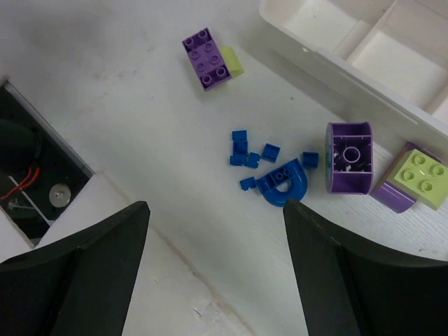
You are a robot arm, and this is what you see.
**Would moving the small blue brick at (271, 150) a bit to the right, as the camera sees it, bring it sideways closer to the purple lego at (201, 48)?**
no

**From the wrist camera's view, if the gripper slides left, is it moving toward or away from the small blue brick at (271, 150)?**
away from

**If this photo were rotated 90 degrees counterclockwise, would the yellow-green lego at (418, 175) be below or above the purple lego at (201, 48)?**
above

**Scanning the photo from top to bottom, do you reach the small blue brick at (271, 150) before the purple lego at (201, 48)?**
no

